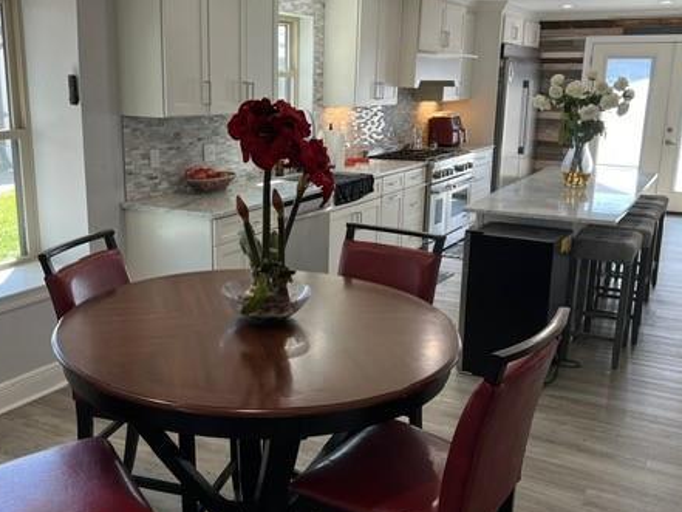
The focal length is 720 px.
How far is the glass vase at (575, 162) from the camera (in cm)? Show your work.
Endpoints: (576, 145), (576, 187)
True size ≈ 27.8 cm
Apparent size = 187 - 145 = 42 px
Depth = focal length × true size / apparent size = 720 × 27.8 / 42 = 476.6 cm
